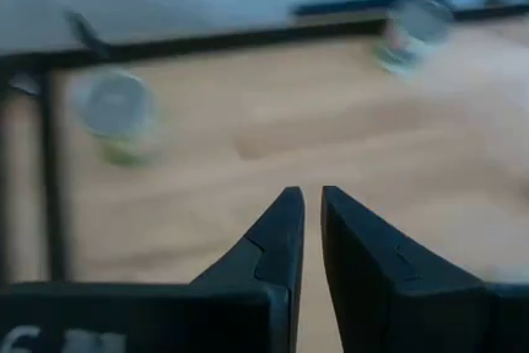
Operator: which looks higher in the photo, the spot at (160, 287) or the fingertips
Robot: the fingertips
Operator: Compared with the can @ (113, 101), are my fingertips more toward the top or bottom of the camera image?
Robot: bottom
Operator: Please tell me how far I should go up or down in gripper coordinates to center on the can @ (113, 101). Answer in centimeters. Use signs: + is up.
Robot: -3.8
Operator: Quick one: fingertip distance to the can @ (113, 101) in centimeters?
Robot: 29.5
